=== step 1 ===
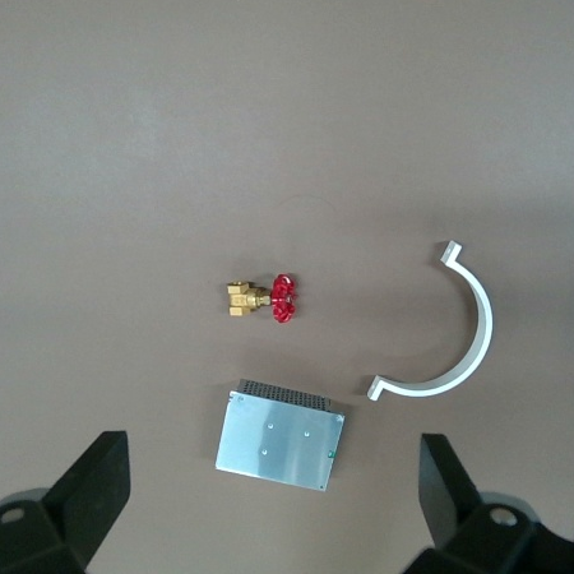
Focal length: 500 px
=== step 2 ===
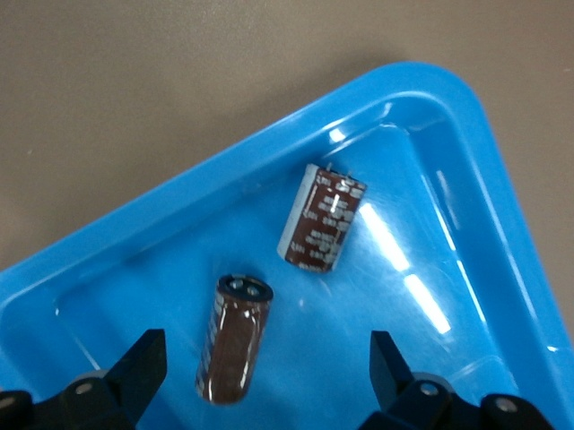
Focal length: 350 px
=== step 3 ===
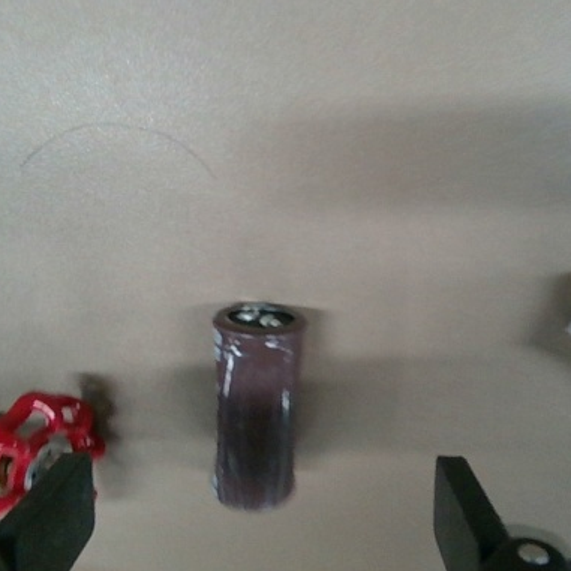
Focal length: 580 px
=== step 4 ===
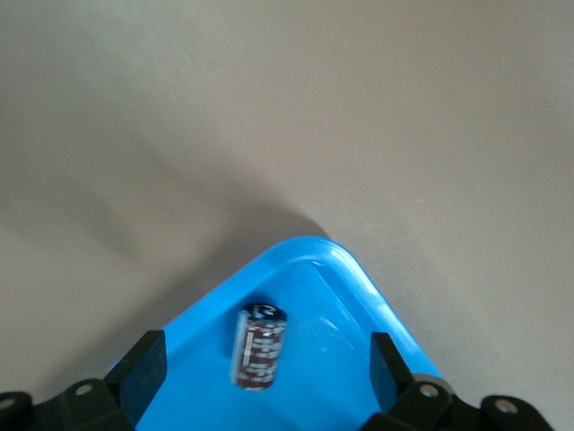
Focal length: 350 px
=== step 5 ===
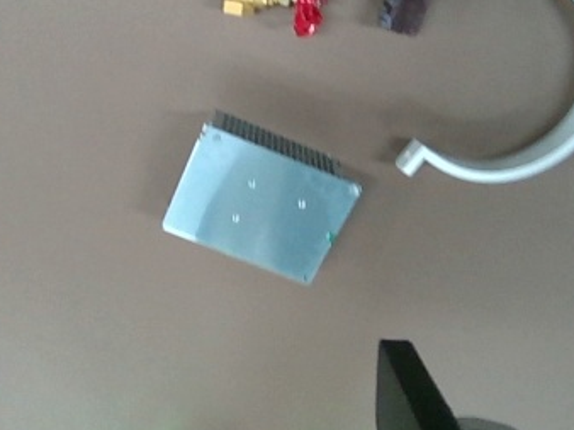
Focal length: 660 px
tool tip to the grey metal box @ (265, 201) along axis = 35 centimetres.
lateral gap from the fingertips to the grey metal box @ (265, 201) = Right by 4 centimetres.
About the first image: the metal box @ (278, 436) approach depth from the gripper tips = 38 centimetres.
